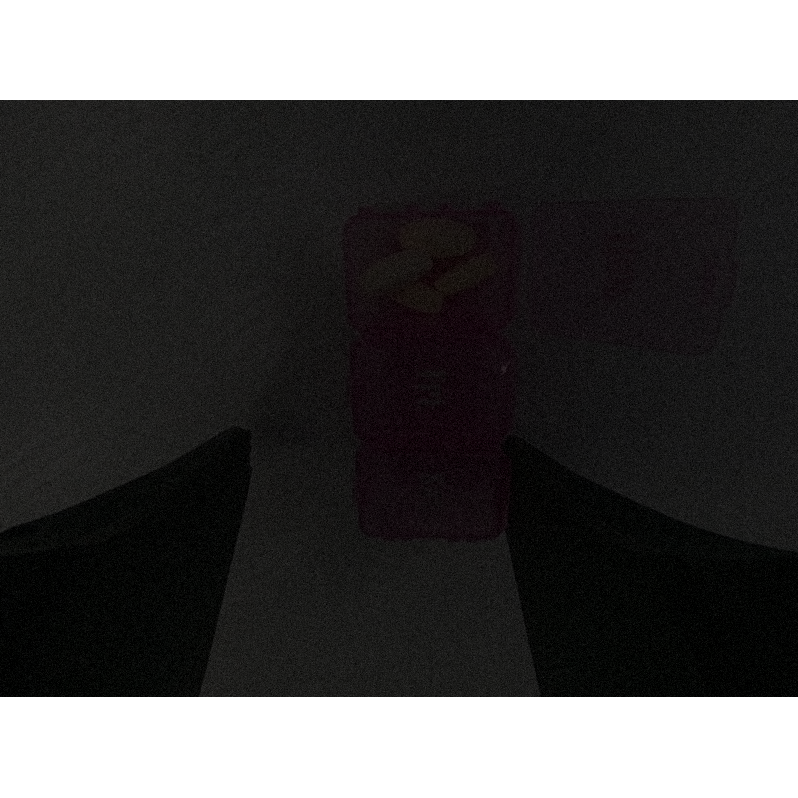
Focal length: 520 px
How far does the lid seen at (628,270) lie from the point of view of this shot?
9.6 centimeters.

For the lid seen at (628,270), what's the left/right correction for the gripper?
Right: 5.0 centimeters.

